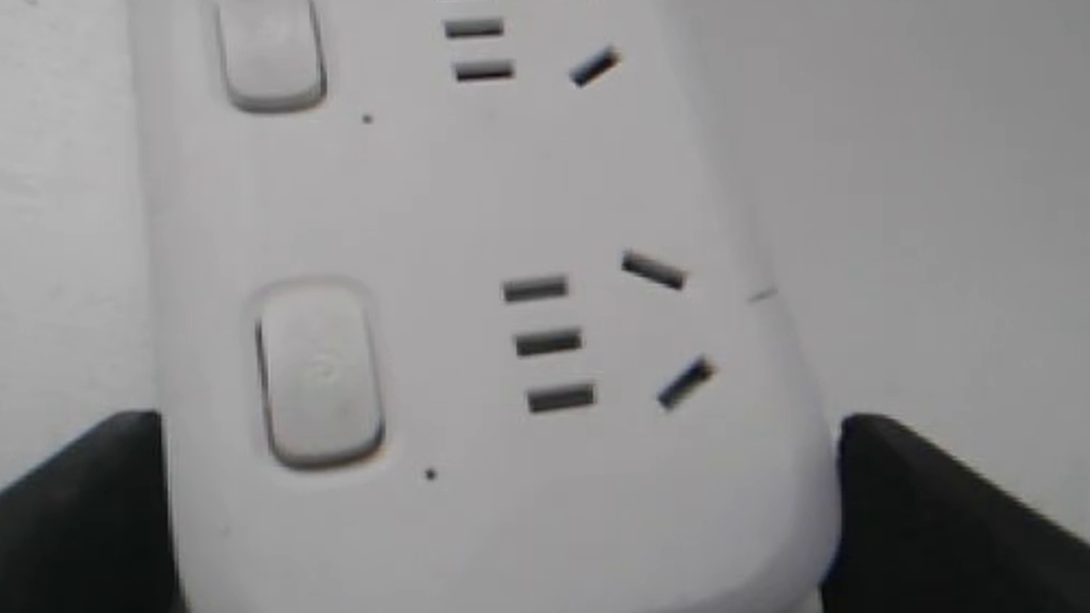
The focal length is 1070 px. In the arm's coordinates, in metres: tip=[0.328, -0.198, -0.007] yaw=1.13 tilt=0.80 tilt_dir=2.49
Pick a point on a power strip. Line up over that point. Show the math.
Power strip: at (480, 166)
Spot straight below the gripper: (510, 536)
Error right in the picture ≈ -0.007 m
Error up in the picture ≈ 0.040 m
Picture right, in the arm's axes = (cos(yaw), sin(yaw)) = (cos(1.13), sin(1.13)) = (0.427, 0.904)
Picture up, in the arm's axes = (-sin(yaw), cos(yaw)) = (-0.904, 0.427)
Move = error right · picture right + error up · picture up = -0.007 · (0.427, 0.904) + 0.040 · (-0.904, 0.427) = (-0.039, 0.011) m
Target = tip + move = (0.328, -0.198) + (-0.039, 0.011) = (0.289, -0.187) m
Length of the move = √((-0.039)² + 0.011²) = 0.041 m
Lined up to begin with (within 0.02 m)? 0.041 ≥ 0.02, so no
